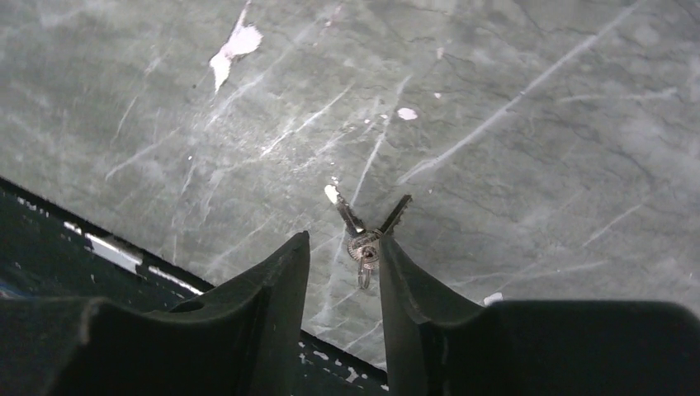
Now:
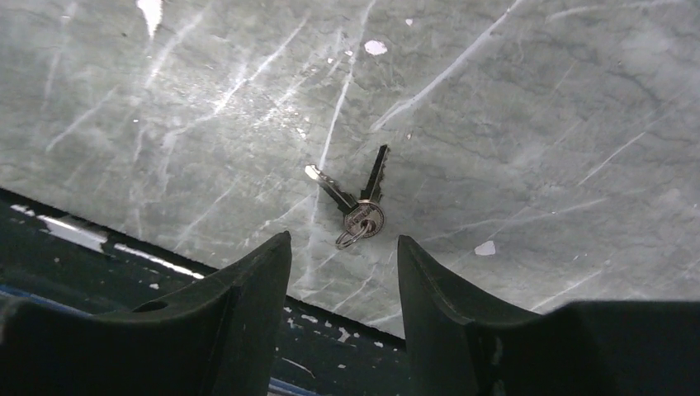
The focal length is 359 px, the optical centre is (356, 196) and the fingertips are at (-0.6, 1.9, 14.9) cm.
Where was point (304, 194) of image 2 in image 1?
[331, 235]
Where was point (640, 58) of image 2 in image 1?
[635, 140]
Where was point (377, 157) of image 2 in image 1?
[398, 204]
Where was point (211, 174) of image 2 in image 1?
[249, 210]
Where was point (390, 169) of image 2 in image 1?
[411, 219]
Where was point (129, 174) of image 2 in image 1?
[174, 203]
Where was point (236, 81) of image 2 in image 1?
[283, 131]
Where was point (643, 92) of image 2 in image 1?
[639, 169]
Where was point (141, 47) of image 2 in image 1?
[207, 97]
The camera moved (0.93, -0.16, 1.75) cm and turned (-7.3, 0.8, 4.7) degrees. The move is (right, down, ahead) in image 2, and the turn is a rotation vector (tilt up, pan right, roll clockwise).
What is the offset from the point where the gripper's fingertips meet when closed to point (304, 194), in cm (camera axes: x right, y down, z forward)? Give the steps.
In image 1: (331, 235)
Lens distortion: small
Corrected for the turn = (331, 235) rotated by (7.3, -0.8, -4.7) degrees = (328, 191)
Shift in x = 328 - 304 = 24 px
Pixels from centre = 328 - 356 = -28 px
Depth = (focal length · move right - pixels from centre · move ahead) / shift = (359 · 0.93 - (-28) · 1.75) / 24 = (333.87 - (-49)) / 24 = 382.87 / 24 = 16.0 cm
Right of the camera = (x - centre x) · depth / focal length = (304 - 356) · 16.0 / 359 = -2.3 cm
Down from the camera = (y - centre y) · depth / focal length = (194 - 196) · 16.0 / 359 = -0.1 cm
From the fingertips = (right, down, depth) - fingertips = (-2.3, -0.1, 16.0) - (-0.6, 1.9, 14.9) = (-1.7, -2.0, 1.1) cm
Would the fingertips close on that exact spot? no
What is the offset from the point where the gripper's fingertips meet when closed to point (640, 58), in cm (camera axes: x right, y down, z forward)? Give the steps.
In image 1: (635, 140)
Lens distortion: small, but the parallax is too slight for a reliable depth
Depth ≈ 13.3 cm
Right of the camera ≈ 10.7 cm
Down from the camera ≈ -5.2 cm
From the fingertips = (right, down, depth) - fingertips = (10.7, -5.2, 13.3) - (-0.6, 1.9, 14.9) = (11.3, -7.1, -1.6) cm
Would the fingertips close on that exact spot? no
